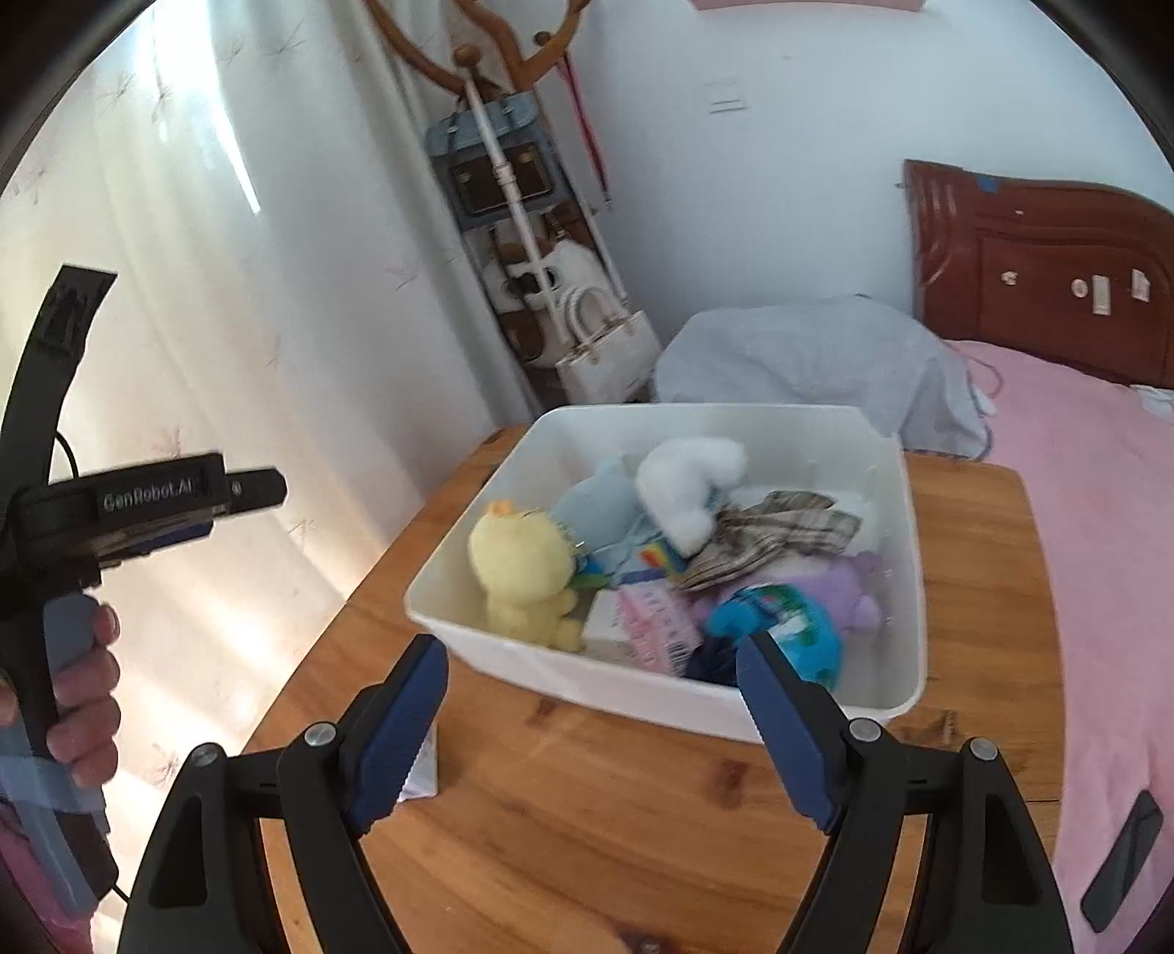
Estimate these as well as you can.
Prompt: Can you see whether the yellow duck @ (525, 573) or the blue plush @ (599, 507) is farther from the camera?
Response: the blue plush

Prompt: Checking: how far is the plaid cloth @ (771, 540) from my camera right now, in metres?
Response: 0.248 metres

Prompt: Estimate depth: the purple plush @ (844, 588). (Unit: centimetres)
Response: 22.7 centimetres

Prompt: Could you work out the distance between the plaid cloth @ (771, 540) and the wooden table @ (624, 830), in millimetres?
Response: 191 millimetres

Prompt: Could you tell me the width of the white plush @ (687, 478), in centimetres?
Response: 5.2 centimetres

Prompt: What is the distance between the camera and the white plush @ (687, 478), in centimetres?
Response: 28.0 centimetres

